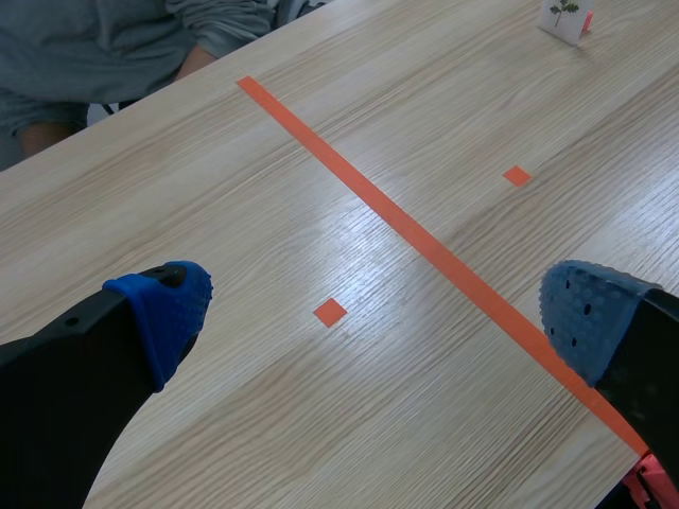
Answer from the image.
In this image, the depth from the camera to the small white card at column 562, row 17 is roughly 47.2 centimeters.
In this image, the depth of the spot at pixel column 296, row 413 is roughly 30.0 centimeters.
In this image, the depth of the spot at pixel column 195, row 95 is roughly 51.2 centimeters.
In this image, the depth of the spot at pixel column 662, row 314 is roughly 7.7 centimeters.
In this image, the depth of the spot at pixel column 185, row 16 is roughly 67.5 centimeters.
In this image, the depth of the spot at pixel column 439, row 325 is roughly 32.2 centimeters.
